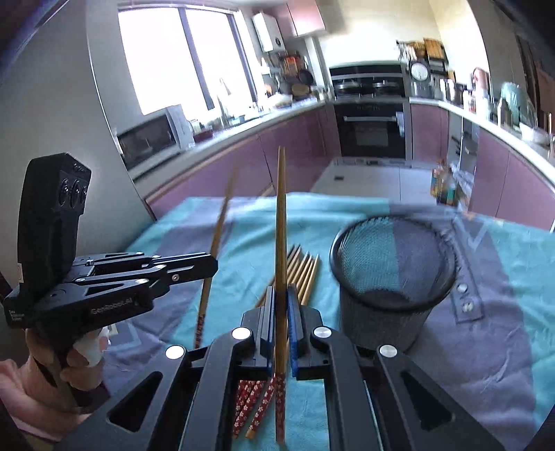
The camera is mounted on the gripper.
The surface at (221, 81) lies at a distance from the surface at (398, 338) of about 162.4 centimetres.
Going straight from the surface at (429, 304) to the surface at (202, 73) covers 205.8 centimetres.
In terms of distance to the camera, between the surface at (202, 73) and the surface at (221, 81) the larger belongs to the surface at (202, 73).
